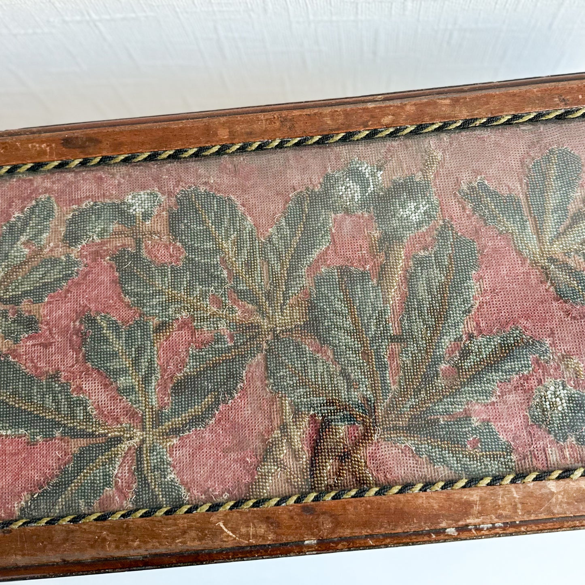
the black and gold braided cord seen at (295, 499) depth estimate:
12 in
